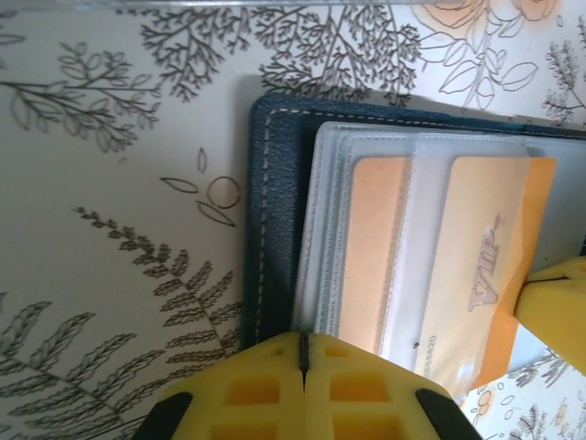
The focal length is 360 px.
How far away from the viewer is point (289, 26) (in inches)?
3.06

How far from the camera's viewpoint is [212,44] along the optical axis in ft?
0.232

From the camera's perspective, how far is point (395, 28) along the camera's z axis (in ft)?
0.300

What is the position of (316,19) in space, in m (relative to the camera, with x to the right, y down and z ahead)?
(0.005, -0.045, 0.080)

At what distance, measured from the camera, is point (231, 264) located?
8.4 centimetres

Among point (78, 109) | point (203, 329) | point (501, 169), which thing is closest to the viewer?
point (78, 109)

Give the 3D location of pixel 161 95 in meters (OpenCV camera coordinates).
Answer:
(-0.026, -0.024, 0.068)

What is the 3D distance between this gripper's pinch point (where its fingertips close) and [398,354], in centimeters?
3.1

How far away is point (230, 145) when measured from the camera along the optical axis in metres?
0.077

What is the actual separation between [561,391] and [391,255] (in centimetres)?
19.9

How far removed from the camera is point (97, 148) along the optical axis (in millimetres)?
65

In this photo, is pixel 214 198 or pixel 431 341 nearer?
pixel 214 198

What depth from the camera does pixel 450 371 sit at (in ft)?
0.397

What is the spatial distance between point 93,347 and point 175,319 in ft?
0.055

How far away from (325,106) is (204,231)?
0.133 ft

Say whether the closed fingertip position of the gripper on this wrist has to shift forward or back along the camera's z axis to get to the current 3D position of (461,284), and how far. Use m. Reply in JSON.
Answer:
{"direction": "forward", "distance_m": 0.017}

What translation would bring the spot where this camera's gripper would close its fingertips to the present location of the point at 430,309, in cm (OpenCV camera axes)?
(3.9, -0.8, 1.3)

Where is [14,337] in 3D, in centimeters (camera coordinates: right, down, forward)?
(-5.2, 2.2, 6.5)

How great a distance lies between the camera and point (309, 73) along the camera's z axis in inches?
3.25

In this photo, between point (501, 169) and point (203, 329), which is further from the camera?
point (501, 169)

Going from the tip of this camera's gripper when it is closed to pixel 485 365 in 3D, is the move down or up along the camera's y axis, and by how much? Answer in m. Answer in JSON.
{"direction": "down", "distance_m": 0.021}

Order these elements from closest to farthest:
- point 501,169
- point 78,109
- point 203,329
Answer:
1. point 78,109
2. point 203,329
3. point 501,169

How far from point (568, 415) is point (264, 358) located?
0.250 meters

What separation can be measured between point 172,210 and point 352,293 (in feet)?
0.159

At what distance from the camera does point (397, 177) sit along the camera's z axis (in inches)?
3.45
